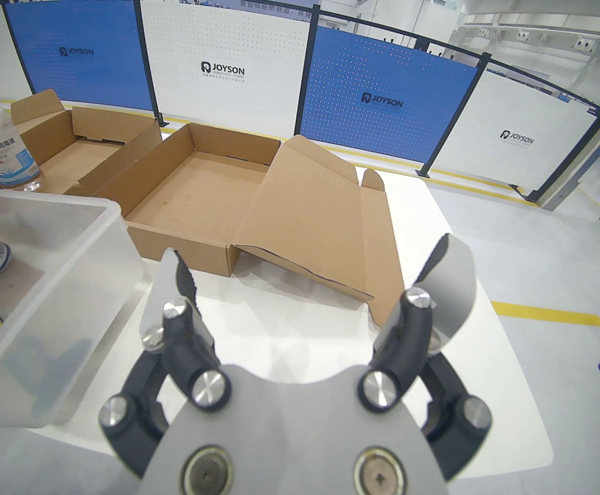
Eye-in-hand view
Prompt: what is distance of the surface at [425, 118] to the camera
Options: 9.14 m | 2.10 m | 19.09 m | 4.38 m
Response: 2.10 m

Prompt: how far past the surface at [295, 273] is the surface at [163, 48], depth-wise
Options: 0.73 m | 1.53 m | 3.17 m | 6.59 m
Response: 1.53 m

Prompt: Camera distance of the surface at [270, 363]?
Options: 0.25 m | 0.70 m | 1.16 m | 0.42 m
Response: 0.25 m

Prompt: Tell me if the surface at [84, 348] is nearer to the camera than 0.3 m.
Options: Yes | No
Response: Yes

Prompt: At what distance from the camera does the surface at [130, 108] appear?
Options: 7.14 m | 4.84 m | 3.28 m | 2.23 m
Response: 2.23 m

